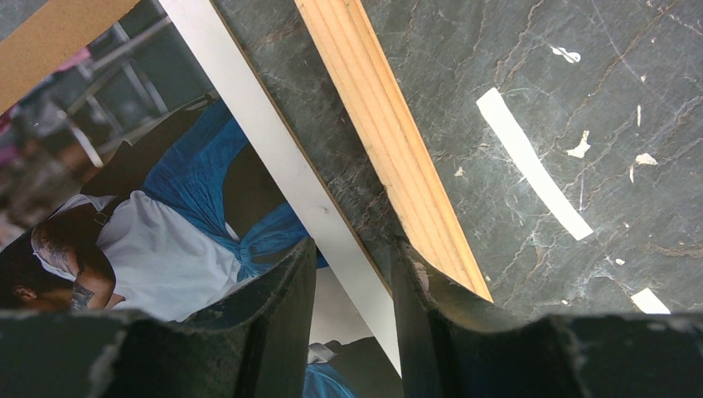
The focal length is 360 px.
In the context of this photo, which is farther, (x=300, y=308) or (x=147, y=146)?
(x=147, y=146)

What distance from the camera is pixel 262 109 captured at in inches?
5.48

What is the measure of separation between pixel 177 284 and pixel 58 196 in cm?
6.5

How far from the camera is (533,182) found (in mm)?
142

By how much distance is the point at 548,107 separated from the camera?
13.4 centimetres

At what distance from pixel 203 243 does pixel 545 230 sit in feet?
0.476

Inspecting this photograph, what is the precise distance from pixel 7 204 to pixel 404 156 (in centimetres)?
17.9

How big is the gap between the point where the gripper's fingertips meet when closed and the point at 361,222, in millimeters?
10

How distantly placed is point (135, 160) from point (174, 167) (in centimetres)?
1.7

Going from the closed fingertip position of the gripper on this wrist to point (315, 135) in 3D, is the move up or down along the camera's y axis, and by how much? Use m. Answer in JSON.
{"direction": "up", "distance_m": 0.045}

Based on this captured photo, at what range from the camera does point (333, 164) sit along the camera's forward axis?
0.147 meters

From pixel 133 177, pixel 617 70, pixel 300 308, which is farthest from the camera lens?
pixel 133 177

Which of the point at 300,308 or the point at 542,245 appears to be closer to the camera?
the point at 300,308

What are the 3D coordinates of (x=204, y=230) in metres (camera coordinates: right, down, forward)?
(-0.066, 0.013, 0.155)

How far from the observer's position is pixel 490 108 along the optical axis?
0.447ft

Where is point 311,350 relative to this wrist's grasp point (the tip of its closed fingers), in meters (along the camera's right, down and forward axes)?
(-0.019, 0.051, 0.016)

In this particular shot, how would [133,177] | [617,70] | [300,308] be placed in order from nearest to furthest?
1. [300,308]
2. [617,70]
3. [133,177]

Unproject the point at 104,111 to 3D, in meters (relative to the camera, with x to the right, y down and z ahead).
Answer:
(-0.104, -0.036, 0.146)

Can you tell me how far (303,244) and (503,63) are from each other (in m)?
0.100

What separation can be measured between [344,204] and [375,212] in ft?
0.044

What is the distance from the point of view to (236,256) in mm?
157

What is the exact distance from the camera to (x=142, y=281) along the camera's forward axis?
165 mm

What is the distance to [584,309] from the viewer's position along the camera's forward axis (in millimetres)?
153

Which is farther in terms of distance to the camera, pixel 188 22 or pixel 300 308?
pixel 188 22

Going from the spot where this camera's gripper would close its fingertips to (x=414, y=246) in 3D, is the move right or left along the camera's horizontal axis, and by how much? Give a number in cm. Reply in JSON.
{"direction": "right", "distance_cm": 2.4}

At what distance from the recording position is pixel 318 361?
16.7 cm

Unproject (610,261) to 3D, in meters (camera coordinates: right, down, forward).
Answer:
(0.105, 0.025, 0.147)
